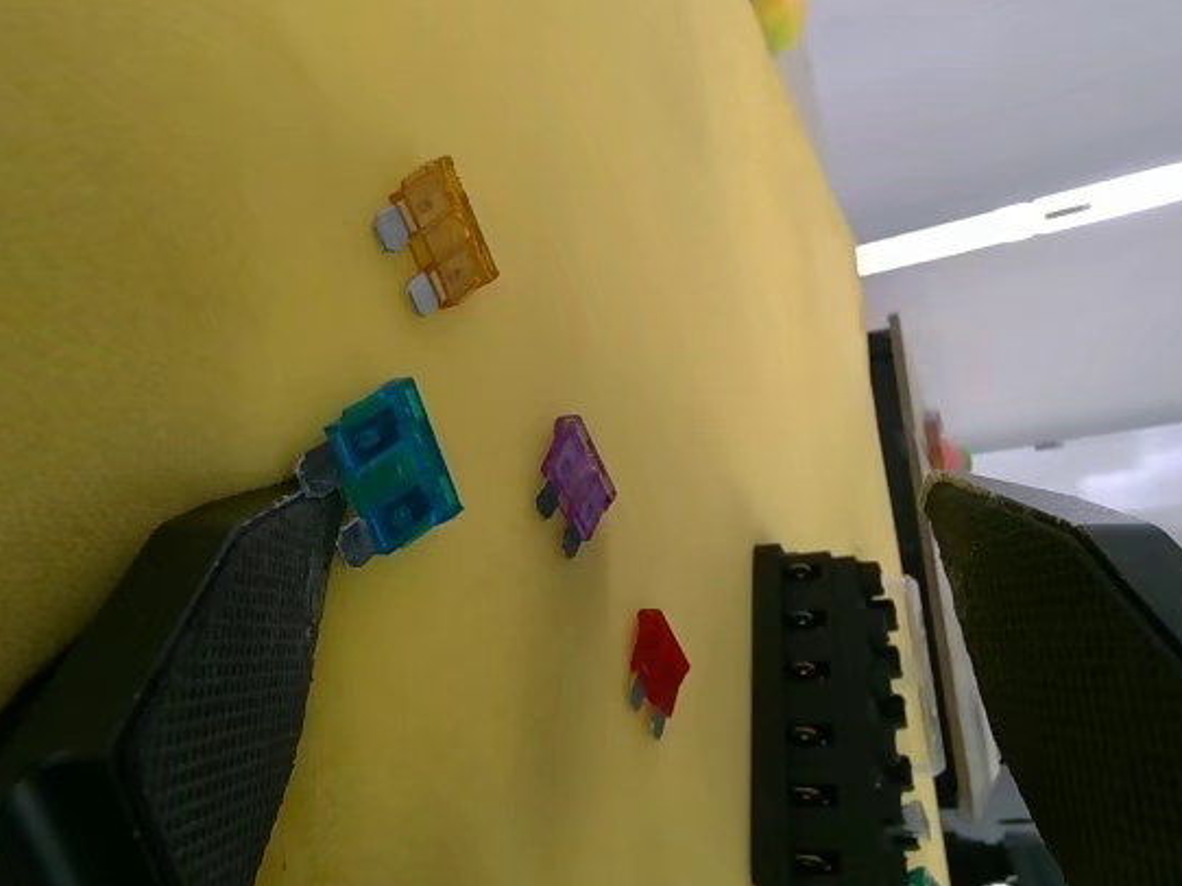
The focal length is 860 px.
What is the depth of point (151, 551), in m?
0.071
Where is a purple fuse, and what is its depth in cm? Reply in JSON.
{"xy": [579, 487], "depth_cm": 14.8}
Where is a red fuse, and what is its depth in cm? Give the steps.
Position in the image: (661, 664)
Endpoints: (659, 612), (659, 736)
Apparent size = 736 − 612 = 124 px
Real size ≈ 2.4 cm
Distance from the camera = focal length × real size ÷ apparent size = 860 × 2.4 ÷ 124 = 16.6 cm
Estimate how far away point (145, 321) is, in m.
0.079
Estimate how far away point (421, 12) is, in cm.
13.3
